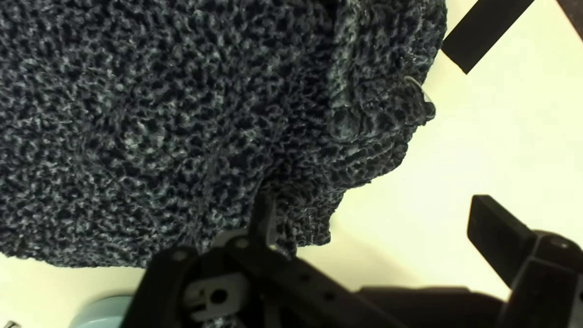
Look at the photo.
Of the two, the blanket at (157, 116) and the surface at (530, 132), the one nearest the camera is the blanket at (157, 116).
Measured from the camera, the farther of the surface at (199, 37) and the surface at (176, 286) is the surface at (199, 37).
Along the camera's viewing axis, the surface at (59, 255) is 35.0 centimetres out.
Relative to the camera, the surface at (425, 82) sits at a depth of 38.5 centimetres.
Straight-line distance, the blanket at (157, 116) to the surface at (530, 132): 41.9 centimetres.
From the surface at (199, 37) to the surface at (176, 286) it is 21.3 centimetres.
